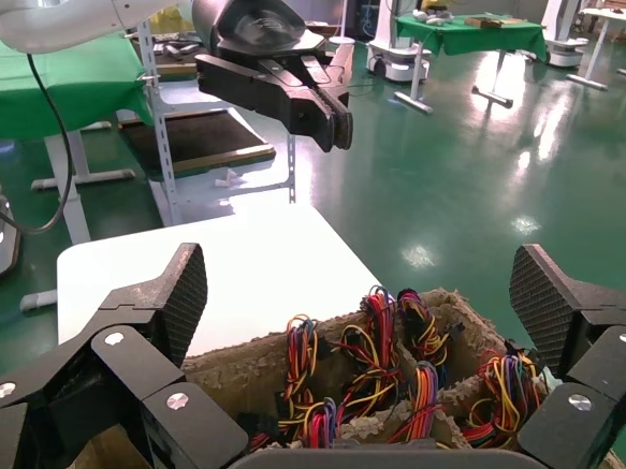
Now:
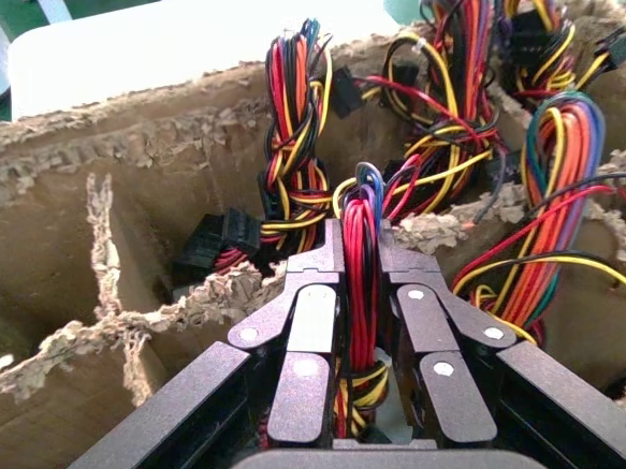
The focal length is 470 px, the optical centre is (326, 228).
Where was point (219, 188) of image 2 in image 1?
[250, 397]
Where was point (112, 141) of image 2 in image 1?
[204, 375]
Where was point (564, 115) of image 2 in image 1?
[420, 372]
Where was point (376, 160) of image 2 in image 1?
[337, 380]
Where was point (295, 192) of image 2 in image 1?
[297, 404]
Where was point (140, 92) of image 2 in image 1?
[221, 350]
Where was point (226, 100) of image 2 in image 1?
[262, 353]
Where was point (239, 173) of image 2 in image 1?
[263, 389]
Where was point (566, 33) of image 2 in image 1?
[431, 320]
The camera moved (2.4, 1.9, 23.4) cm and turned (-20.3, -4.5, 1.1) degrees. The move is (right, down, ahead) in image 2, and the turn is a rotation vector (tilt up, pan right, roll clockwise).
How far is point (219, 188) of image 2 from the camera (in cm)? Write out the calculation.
Same point in image 1: (250, 397)
Lens distortion: small
Corrected for the turn = (250, 397) rotated by (20.3, 4.5, -1.1) degrees = (293, 224)
Parallax in x = 293 - 219 = 74 px
Pixels from centre = 293 - 326 = -33 px
Depth = (focal length · move right - pixels from centre · move ahead) / parallax = (470 · 2.4 - (-33) · 23.4) / 74 = (1128 - (-772.2)) / 74 = 1900.2 / 74 = 25.7 cm
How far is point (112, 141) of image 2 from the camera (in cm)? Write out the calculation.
Same point in image 1: (204, 375)
Lens distortion: small
Corrected for the turn = (204, 375) rotated by (20.3, 4.5, -1.1) degrees = (249, 205)
Parallax in x = 249 - 112 = 137 px
Pixels from centre = 249 - 326 = -77 px
Depth = (focal length · move right - pixels from centre · move ahead) / parallax = (470 · 2.4 - (-77) · 23.4) / 137 = (1128 - (-1801.8)) / 137 = 2929.8 / 137 = 21.4 cm
